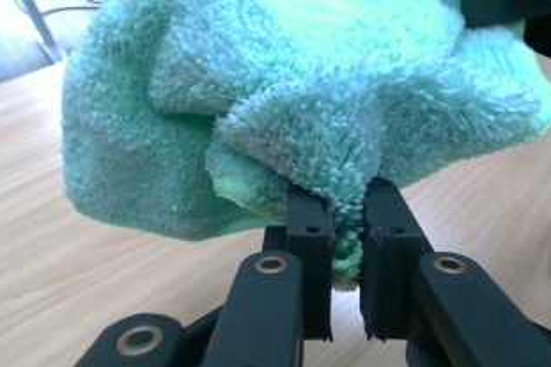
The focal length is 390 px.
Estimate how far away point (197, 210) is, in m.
0.131
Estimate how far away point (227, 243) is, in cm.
27.6
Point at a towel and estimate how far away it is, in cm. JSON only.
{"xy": [236, 98], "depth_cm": 9.8}
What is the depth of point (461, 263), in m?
0.074
